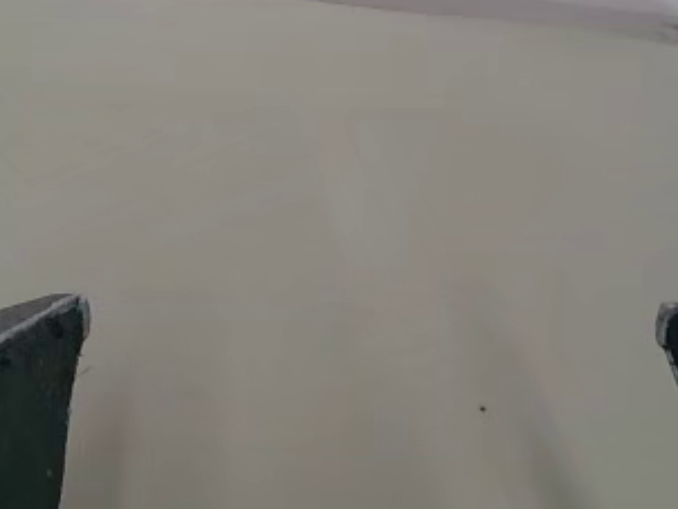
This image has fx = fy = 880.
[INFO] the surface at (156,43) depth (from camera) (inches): 8.9
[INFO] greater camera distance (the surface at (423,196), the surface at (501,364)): surface at (423,196)
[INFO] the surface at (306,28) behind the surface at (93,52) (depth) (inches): 1.7
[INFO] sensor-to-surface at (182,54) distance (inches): 8.9
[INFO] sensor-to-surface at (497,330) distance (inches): 7.1
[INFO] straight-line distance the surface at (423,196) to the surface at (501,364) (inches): 2.0
